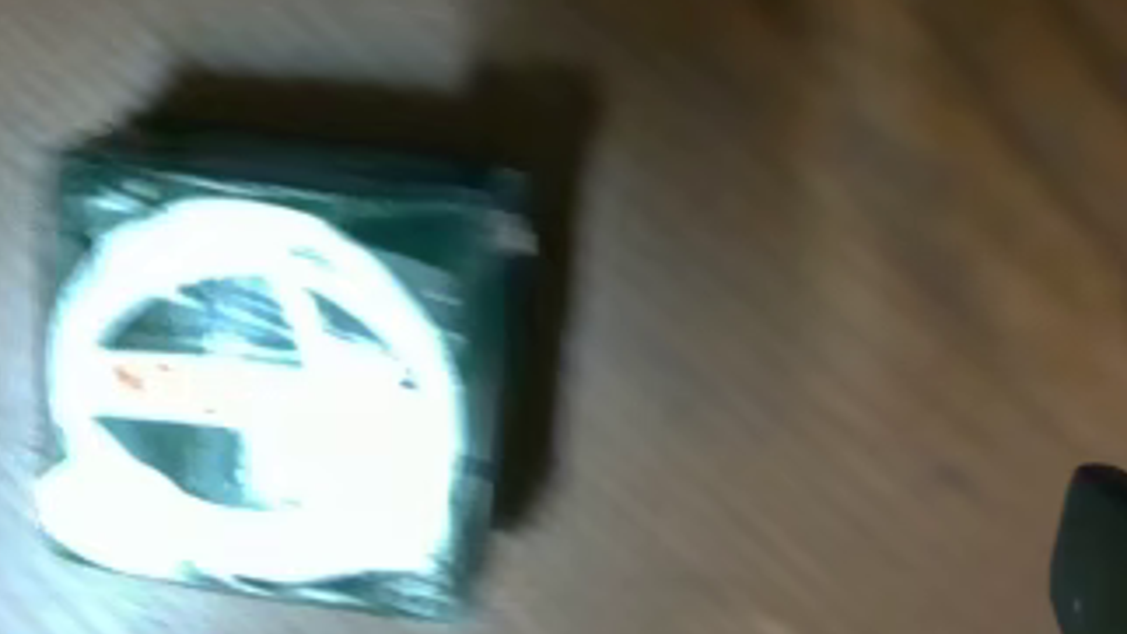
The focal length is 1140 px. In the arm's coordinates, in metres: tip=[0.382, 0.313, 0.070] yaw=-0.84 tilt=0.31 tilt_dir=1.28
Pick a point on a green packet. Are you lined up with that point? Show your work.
Green packet: pixel (281, 274)
Where the gripper would land: (513, 369)
Gap right in the picture ≈ -0.029 m
Gap up in the picture ≈ 0.014 m
Picture right, in the arm's axes = (cos(yaw), sin(yaw)) = (cos(-0.84), sin(-0.84)) = (0.667, -0.745)
Picture up, in the arm's axes = (-sin(yaw), cos(yaw)) = (0.745, 0.667)
Move = gap right * picture right + gap up * picture up = -0.029 * (0.667, -0.745) + 0.014 * (0.745, 0.667) = (-0.009, 0.031) m
Target = tip + move = (0.382, 0.313) + (-0.009, 0.031) = (0.373, 0.344) m
Length of the move = sqrt((-0.009)^2 + 0.031^2) = 0.032 m
Lined up (within 0.02 m)? 0.032 >= 0.02, so no
